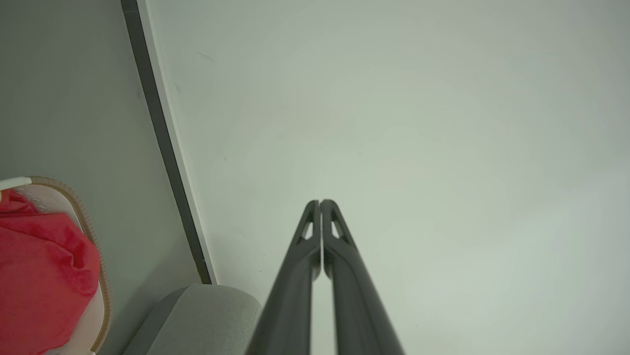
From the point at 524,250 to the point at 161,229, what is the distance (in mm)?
1228

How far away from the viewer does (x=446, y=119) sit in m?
0.654

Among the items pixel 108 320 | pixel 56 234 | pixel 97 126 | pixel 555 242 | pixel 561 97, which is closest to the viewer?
pixel 56 234

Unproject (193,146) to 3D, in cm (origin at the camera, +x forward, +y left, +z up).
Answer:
(71.6, 37.1, 12.6)

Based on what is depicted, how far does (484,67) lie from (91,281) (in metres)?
0.926

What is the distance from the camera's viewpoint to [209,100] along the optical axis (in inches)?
25.74

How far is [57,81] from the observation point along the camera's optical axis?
0.412 metres

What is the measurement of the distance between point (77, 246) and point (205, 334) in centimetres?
39.0

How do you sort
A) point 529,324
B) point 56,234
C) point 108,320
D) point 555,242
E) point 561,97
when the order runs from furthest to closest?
point 529,324
point 555,242
point 561,97
point 108,320
point 56,234

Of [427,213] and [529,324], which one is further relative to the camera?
[529,324]

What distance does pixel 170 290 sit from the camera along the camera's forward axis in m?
0.773

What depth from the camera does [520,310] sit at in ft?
3.200

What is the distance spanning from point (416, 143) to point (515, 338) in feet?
3.644

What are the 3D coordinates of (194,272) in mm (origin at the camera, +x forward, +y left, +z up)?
(913, 470, -325)

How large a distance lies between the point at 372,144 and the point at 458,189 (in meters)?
0.317

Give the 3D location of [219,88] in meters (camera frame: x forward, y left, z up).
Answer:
(0.640, 0.261, 0.268)

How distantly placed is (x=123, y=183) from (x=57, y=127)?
0.189 meters

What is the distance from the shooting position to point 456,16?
54.5 centimetres

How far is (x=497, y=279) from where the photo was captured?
0.902m

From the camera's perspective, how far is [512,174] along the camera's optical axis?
71.3cm

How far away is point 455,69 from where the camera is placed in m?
0.597

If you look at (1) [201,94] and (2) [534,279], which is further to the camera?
(2) [534,279]

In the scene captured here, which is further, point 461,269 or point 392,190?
point 461,269
